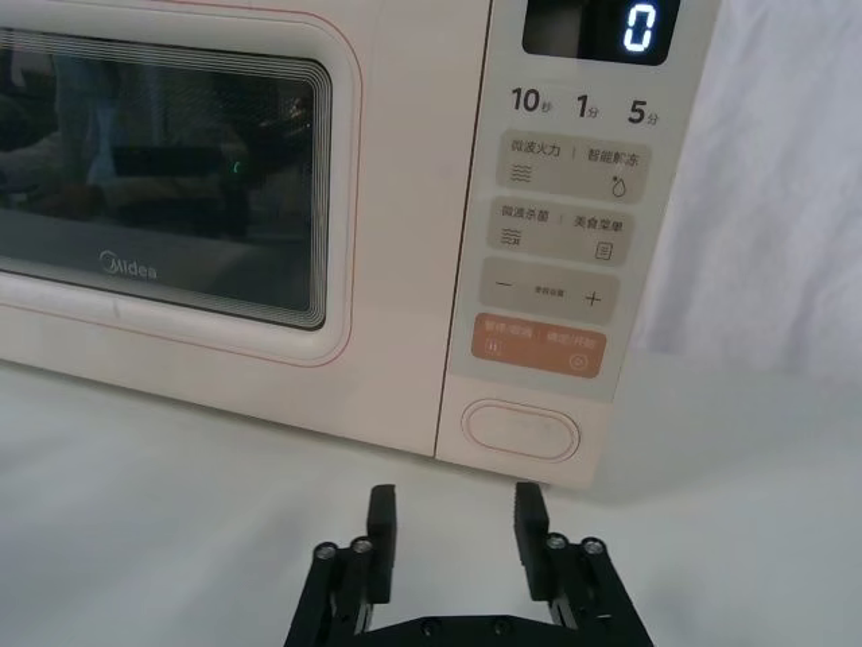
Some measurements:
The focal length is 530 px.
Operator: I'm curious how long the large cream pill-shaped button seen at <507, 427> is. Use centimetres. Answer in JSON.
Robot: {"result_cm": 5.7}
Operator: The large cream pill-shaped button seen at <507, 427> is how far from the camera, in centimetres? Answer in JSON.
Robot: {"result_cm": 26.3}
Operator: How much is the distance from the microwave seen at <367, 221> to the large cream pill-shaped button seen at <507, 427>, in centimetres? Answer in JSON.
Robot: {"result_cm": 12.0}
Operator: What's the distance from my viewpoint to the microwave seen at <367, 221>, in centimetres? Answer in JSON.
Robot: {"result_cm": 24.0}
